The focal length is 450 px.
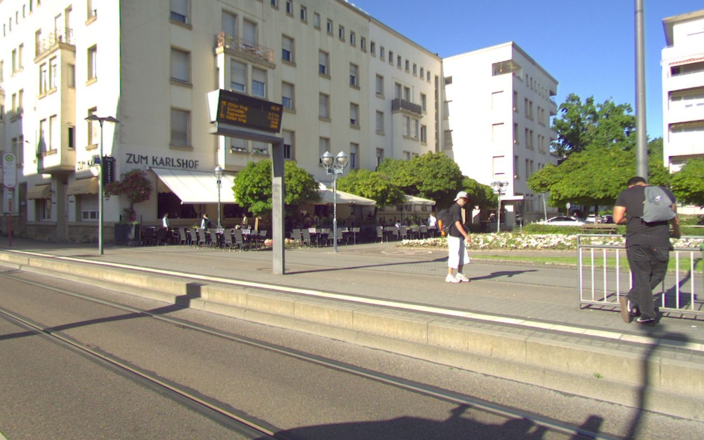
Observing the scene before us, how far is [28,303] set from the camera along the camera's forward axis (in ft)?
25.2

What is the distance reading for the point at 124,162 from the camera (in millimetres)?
21395

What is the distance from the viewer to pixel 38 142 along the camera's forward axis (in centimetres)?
2590

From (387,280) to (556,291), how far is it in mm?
2898

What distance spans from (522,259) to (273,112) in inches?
370

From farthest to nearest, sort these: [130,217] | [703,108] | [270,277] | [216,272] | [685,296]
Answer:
[703,108], [130,217], [216,272], [270,277], [685,296]

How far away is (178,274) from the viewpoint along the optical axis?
9.12 m

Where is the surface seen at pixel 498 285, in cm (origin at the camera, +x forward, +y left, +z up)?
(832, -262, -115)

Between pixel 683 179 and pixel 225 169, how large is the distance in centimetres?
2691

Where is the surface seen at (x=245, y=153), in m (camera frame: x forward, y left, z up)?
(26.63, 6.52, 3.96)

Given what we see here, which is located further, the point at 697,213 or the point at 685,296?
the point at 697,213

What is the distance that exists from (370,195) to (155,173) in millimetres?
12172

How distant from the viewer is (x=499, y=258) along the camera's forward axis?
1456 cm

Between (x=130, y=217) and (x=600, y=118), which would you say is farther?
(x=600, y=118)

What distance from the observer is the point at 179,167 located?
2385 cm

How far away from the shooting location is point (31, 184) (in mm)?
28918

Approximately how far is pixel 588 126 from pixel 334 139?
52469 mm

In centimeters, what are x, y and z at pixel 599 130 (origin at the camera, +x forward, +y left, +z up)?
(6737, -3575, 1271)

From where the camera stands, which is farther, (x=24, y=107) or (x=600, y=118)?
(x=600, y=118)

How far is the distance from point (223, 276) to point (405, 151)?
3501cm

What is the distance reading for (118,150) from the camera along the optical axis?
2127cm

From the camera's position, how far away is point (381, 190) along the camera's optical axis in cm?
2690

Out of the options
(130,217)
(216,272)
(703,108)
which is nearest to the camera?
(216,272)
